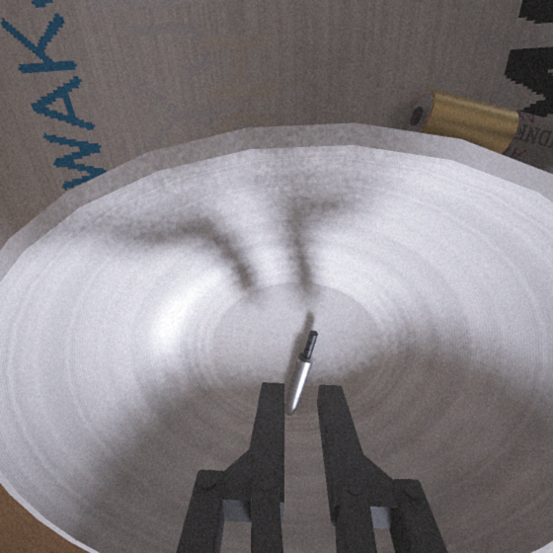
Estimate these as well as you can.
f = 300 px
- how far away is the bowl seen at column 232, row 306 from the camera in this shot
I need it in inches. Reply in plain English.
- That's 4.8 in.
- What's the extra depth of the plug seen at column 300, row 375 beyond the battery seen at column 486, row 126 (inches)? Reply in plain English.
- The plug seen at column 300, row 375 is farther by 1.9 in.
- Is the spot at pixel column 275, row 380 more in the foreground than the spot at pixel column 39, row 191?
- No.
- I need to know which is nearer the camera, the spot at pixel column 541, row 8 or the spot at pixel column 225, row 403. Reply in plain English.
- The spot at pixel column 541, row 8, it seems.
